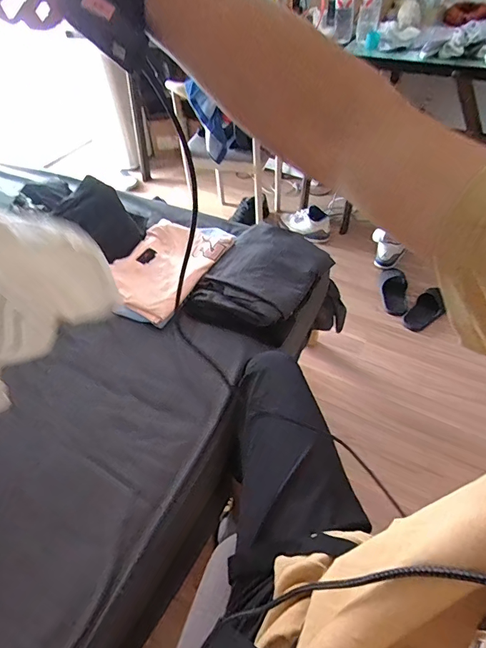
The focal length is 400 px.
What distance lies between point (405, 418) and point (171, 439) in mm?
800

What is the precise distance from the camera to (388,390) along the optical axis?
1.34 m

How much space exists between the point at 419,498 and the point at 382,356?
486 mm

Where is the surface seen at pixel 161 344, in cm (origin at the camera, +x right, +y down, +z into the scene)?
(-19.3, 4.8, 95.4)

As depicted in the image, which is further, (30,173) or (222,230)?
(30,173)

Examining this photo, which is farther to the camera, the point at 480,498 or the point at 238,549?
the point at 238,549

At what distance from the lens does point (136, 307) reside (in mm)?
1017

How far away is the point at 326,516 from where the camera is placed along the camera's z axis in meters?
0.56

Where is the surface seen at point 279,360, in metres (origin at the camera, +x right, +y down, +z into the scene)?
(0.073, 0.073, 0.823)

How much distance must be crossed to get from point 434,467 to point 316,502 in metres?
0.74

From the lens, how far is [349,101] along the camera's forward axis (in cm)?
27.0

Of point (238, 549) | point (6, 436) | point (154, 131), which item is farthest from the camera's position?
point (154, 131)

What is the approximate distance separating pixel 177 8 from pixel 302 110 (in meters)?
0.13

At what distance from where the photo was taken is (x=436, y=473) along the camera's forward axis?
44.74 inches

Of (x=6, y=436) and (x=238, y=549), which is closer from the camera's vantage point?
(x=238, y=549)

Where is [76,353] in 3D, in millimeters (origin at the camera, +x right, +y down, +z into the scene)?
(-394, 70, 955)

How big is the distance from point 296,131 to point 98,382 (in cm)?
75.6

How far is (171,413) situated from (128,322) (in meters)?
0.29

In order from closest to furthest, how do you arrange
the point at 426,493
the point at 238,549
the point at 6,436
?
the point at 238,549 → the point at 6,436 → the point at 426,493

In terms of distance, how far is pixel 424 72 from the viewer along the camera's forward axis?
1.29 m

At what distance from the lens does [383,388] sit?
134.7 cm

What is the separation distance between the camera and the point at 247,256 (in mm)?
1045

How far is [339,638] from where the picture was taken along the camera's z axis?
26.1 cm
